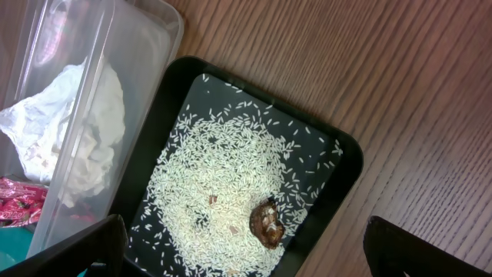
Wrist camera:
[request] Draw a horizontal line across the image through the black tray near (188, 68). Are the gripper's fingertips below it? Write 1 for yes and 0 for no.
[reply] 1.
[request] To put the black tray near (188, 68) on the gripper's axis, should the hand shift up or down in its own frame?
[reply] Move up.
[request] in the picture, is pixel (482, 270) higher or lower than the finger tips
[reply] Pixel (482, 270) is lower in the picture.
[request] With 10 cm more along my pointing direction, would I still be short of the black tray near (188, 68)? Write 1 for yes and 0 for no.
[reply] 1
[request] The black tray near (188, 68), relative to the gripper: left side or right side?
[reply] That's left.
